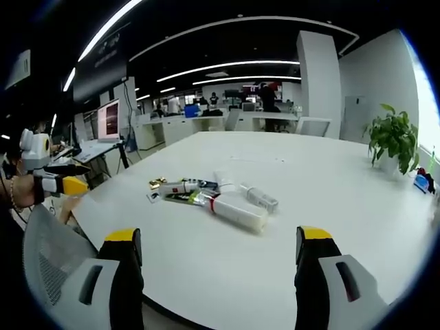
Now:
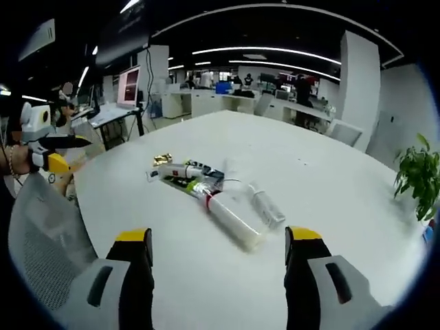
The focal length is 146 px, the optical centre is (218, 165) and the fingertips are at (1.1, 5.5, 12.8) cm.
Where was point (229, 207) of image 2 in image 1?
[232, 203]
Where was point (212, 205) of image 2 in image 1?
[216, 206]
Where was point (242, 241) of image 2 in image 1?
[250, 227]
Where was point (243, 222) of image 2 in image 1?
[246, 210]
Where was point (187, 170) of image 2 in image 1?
[185, 186]
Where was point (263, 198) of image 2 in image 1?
[256, 192]
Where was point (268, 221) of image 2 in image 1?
[265, 207]
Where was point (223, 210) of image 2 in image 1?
[227, 207]
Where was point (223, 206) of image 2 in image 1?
[226, 204]
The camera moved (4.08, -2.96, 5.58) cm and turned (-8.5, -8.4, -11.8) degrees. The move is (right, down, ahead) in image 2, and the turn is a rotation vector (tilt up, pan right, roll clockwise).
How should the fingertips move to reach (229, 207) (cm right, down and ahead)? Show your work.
Same point in image 1: (232, 203)
Lens distortion: small
Corrected for the turn = (232, 203) rotated by (8.5, 8.4, 11.8) degrees = (247, 185)
Disparity in y = 185 − 207 = -22 px
Pixels from centre = 185 − 165 = 20 px
Depth = (focal length × move down − pixels from centre × move ahead) ÷ disparity = (146 × (-2.96) − 20 × 5.58) ÷ (-22) = (-432.16 − 111.6) ÷ (-22) = -543.76 ÷ (-22) = 24.7 cm
Right of the camera ≈ 2.1 cm
Down from the camera ≈ 7.4 cm
From the fingertips = (right, down, depth) − fingertips = (2.1, 7.4, 24.7) − (1.1, 5.5, 12.8) = (1.0, 1.9, 11.9) cm
Is that point where the fingertips would close? no
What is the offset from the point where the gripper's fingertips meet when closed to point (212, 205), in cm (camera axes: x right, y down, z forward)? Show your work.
Same point in image 1: (216, 206)
Lens distortion: small
Corrected for the turn = (216, 206) rotated by (8.5, 8.4, 11.8) degrees = (231, 185)
Disparity in y = 185 − 205 = -20 px
Pixels from centre = 185 − 165 = 20 px
Depth = (focal length × move down − pixels from centre × move ahead) ÷ disparity = (146 × (-2.96) − 20 × 5.58) ÷ (-20) = (-432.16 − 111.6) ÷ (-20) = -543.76 ÷ (-20) = 27.2 cm
Right of the camera ≈ -1.0 cm
Down from the camera ≈ 7.8 cm
From the fingertips = (right, down, depth) − fingertips = (-1.0, 7.8, 27.2) − (1.1, 5.5, 12.8) = (-2.1, 2.3, 14.4) cm
Is that point where the fingertips would close? no
